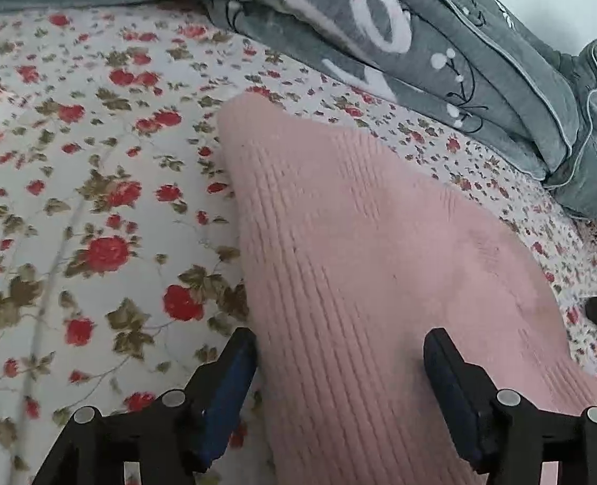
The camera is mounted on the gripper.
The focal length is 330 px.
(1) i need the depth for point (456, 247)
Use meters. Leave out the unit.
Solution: 0.172
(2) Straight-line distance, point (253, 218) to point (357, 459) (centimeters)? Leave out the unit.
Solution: 10.5
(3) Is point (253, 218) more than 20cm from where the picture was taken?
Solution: No
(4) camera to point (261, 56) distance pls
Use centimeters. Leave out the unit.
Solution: 29.2
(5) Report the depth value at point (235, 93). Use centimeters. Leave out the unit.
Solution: 24.7
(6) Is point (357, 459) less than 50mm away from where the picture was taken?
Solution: No
